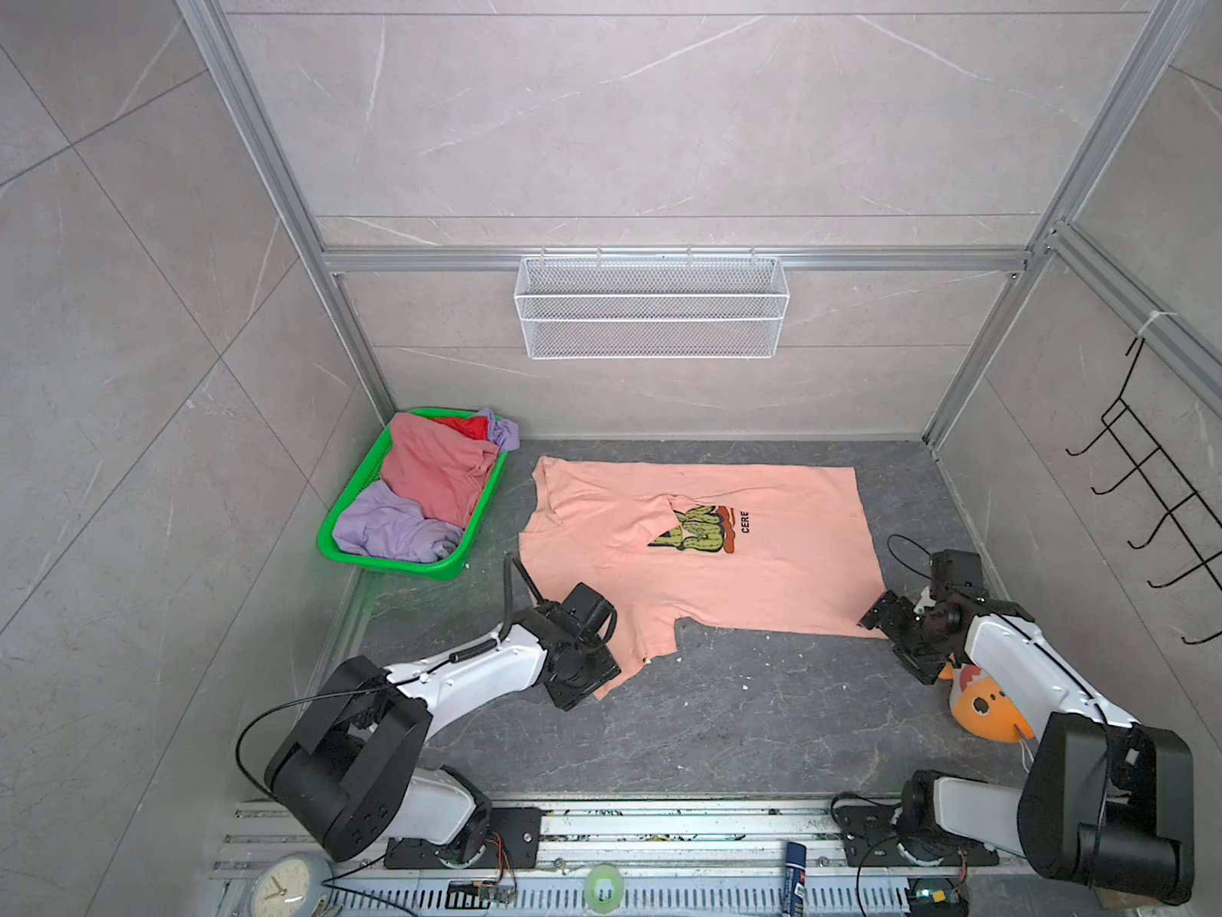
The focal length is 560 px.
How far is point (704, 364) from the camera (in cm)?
111.5
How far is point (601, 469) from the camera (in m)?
1.160
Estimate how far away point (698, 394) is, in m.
1.171
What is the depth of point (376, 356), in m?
1.104
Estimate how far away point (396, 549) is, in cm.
97.3
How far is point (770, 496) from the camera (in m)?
1.123
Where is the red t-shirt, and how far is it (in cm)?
(477, 427), 107.7 cm
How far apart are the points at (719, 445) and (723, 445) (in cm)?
1.3
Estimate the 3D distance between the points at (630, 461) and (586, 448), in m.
0.104
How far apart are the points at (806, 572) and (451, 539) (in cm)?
64.6
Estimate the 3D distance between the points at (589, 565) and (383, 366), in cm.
58.4
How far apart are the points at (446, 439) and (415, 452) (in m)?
0.078
